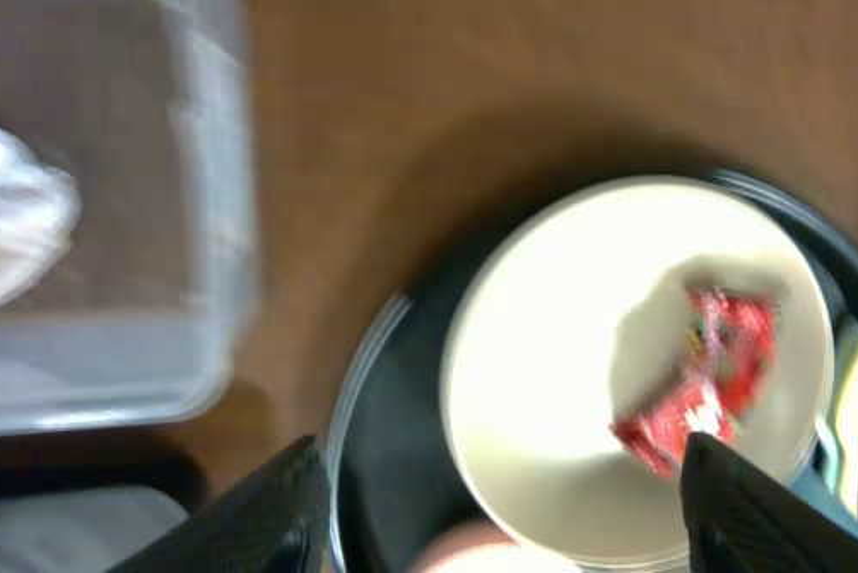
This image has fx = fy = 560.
Input: Which of the gripper's sides, left or right, faces the crumpled white wrapper seen at column 4, row 214 from the wrist camera's view?
Output: left
Input: From the camera's view, to sweep the crumpled white wrapper seen at column 4, row 214 away from the gripper, do you sweep to the left?
Output: yes
